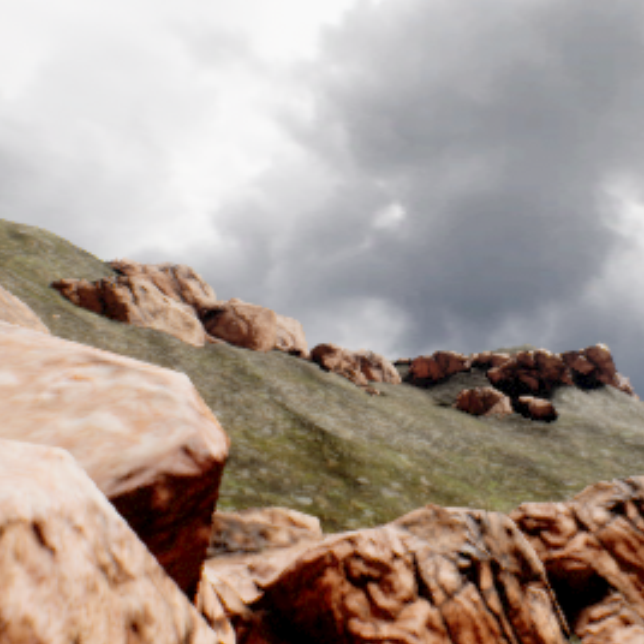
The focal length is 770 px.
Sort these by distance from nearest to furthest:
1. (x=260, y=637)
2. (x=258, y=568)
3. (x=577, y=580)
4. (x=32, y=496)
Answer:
(x=32, y=496), (x=260, y=637), (x=258, y=568), (x=577, y=580)

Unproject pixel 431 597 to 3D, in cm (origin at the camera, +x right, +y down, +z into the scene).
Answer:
(499, 1176, 3385)

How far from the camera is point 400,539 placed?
3631 cm

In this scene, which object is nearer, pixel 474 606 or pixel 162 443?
pixel 162 443

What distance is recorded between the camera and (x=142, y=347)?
83525 mm

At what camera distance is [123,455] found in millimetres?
14773

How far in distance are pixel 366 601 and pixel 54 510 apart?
25.8 meters

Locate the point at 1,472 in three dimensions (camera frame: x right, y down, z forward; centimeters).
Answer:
(-352, 167, 978)

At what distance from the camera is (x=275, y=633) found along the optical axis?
32.5m

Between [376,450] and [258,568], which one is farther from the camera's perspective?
[376,450]

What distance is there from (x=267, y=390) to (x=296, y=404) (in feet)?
12.4

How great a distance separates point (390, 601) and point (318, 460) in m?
30.5

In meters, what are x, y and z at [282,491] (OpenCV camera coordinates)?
(-2.20, 11.83, 56.94)

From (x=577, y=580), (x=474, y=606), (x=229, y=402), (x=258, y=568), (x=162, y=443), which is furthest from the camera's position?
(x=229, y=402)

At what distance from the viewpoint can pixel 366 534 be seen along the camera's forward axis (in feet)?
114

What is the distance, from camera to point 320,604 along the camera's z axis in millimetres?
32628

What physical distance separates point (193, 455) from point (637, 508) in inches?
1535

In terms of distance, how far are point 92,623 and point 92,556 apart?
0.84 metres

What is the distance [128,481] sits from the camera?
14597 mm

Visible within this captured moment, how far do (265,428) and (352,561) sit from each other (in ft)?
119

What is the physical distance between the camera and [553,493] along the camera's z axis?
214ft

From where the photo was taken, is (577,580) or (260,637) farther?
(577,580)

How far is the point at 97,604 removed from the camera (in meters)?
9.61
